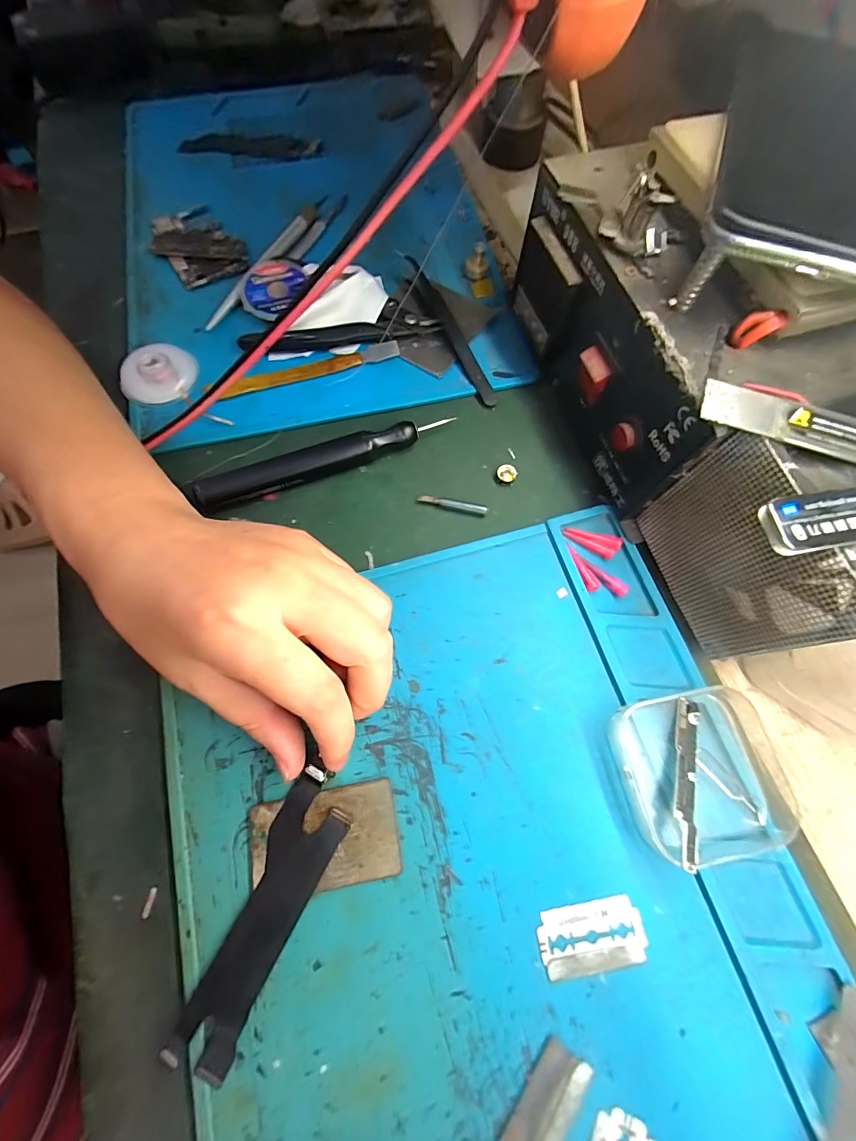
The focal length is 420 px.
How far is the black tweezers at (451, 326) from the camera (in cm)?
26.4
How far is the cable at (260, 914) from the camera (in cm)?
16.8
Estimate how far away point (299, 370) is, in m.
0.255
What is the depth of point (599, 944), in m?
0.164
